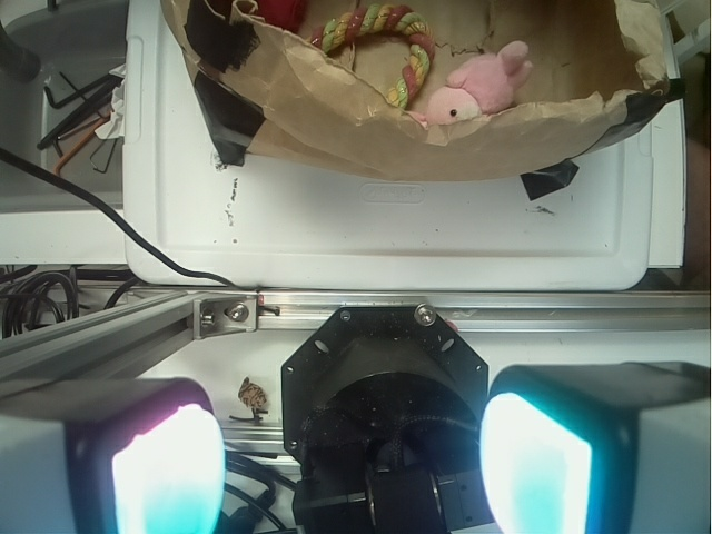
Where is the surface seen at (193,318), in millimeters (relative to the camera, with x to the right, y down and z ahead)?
(-103, 33, 259)

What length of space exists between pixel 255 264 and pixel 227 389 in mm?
116

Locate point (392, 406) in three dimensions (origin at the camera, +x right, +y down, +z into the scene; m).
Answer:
(0.029, 0.074, 0.202)

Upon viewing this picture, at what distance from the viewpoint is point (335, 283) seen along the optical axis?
0.287 meters

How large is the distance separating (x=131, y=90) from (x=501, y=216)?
1.006ft

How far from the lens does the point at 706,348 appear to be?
10.94 inches

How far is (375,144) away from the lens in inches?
6.57

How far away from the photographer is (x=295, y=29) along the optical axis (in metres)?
0.271

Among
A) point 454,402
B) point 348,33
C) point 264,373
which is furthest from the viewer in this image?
point 264,373

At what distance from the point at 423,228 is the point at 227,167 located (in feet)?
0.524

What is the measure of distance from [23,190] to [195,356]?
0.731ft

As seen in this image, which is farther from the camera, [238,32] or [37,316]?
[37,316]

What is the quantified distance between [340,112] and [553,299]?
0.226 m

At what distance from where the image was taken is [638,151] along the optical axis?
276 millimetres

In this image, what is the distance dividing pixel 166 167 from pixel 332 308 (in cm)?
17.2

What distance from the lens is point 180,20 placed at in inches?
6.31

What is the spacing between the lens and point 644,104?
0.150 metres

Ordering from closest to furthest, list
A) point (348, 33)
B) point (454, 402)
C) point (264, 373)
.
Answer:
1. point (454, 402)
2. point (348, 33)
3. point (264, 373)

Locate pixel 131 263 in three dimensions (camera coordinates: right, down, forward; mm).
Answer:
(-164, -7, 286)

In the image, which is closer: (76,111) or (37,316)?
(37,316)

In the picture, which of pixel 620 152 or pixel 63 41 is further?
pixel 63 41

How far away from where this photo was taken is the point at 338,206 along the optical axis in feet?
0.939

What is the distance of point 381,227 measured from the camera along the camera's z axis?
28.6 centimetres
